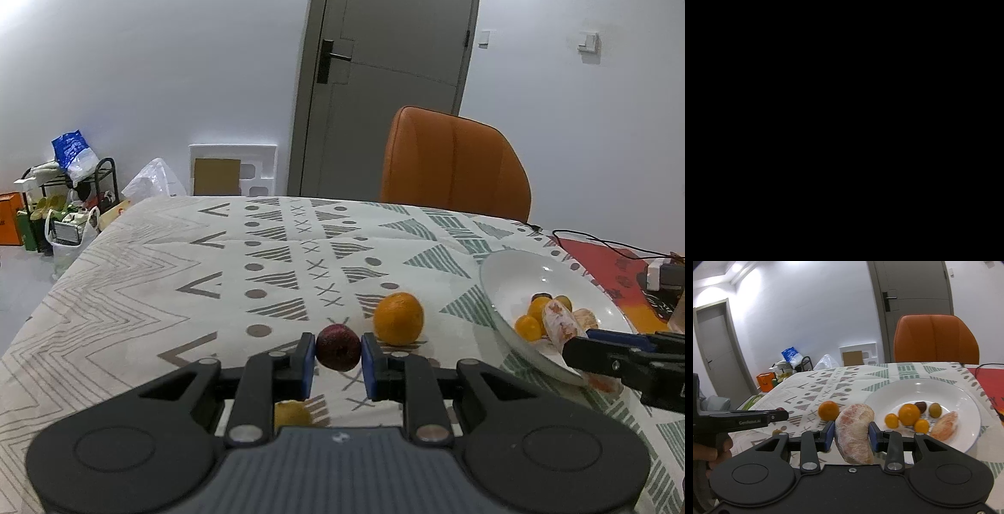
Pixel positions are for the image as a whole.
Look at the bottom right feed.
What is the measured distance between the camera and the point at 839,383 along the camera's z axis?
42.1 cm

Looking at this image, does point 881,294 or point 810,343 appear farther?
point 810,343

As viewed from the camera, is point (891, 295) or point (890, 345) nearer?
point (891, 295)

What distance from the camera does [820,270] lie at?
4.143 ft

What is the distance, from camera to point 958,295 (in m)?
0.916

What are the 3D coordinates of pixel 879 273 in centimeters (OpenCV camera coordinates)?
(29.2, -124.4, 116.7)

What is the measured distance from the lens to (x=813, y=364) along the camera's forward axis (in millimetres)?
1959

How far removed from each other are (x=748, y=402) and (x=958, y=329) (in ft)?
9.849

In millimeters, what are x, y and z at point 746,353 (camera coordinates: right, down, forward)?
(-1973, -667, 2103)

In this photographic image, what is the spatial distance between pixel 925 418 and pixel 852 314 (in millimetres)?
1565

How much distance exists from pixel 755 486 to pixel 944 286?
72.18 inches

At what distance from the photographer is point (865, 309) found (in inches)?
56.66

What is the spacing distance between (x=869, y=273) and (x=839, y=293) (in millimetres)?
418

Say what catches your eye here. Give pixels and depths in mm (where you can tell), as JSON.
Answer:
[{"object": "orange", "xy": [828, 410], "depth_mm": 278}, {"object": "small yellow-green fruit", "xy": [776, 432]}, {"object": "green fruit", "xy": [935, 410], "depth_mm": 221}, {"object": "white plate", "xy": [965, 397], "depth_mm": 207}, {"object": "peeled pomelo segment", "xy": [854, 434], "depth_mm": 112}, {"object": "dark fruit", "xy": [920, 406], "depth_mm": 234}]

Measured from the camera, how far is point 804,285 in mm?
1404

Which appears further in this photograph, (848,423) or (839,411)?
(839,411)

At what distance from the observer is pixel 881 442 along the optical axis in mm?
90

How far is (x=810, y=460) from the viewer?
0.197ft
